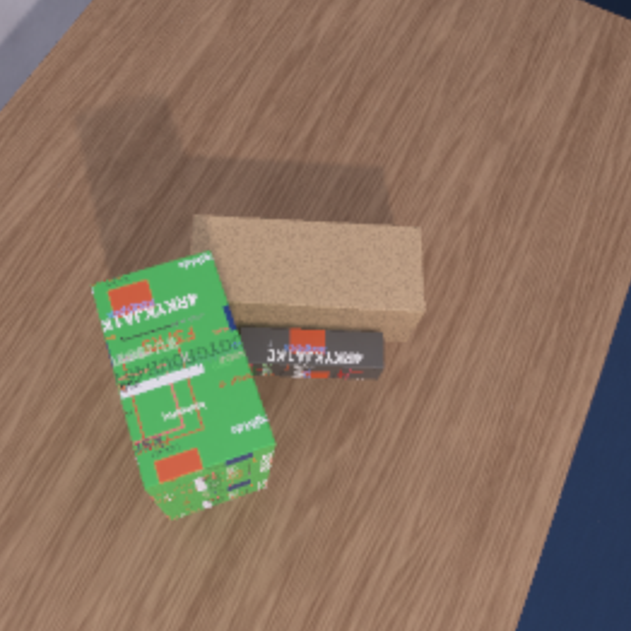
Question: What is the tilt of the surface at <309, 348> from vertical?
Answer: ~90 degrees

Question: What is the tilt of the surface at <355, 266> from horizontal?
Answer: ~0 degrees

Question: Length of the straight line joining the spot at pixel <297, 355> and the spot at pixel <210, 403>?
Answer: ~0.17 metres

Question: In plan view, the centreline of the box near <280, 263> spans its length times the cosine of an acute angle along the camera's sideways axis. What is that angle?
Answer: ~1 degree

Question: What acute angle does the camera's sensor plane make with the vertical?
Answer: ~69 degrees

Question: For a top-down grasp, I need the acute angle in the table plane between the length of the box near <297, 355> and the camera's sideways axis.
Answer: ~0 degrees

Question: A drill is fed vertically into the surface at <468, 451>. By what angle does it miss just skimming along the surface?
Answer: ~90 degrees

